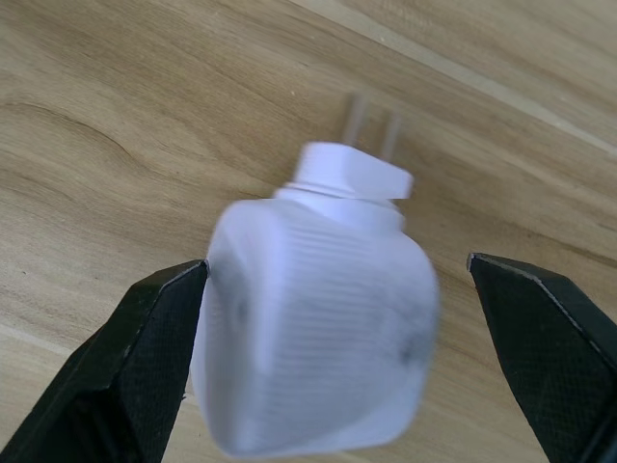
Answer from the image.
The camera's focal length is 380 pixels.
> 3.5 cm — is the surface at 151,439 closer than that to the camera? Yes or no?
No.
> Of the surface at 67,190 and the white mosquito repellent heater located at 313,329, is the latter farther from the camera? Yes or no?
No.
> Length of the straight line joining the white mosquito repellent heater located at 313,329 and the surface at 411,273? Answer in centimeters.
2.9
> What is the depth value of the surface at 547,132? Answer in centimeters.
14.7
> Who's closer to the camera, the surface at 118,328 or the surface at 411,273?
surface at 118,328
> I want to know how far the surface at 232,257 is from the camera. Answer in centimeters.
9.1
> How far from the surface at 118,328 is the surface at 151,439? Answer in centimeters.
2.1
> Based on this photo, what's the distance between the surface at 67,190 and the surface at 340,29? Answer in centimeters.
11.2
